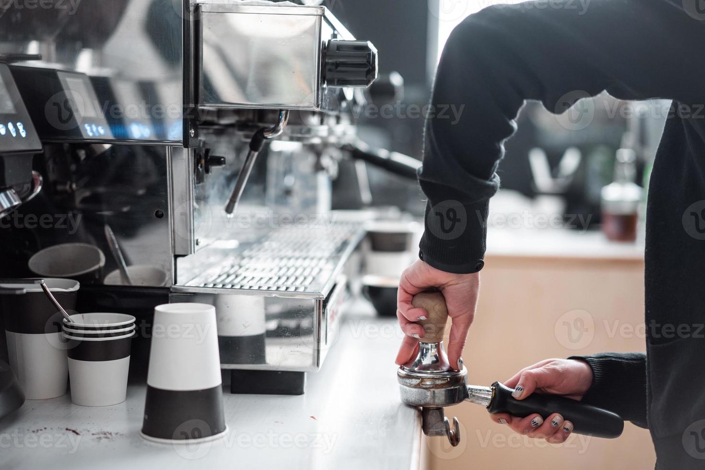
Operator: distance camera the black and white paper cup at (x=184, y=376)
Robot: 0.987 meters
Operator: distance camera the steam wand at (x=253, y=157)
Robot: 1.247 meters
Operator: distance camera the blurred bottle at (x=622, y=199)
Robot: 2.537 meters
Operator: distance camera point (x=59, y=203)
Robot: 1.162 meters
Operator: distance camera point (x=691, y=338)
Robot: 1.086 meters
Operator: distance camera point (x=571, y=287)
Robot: 2.187 meters
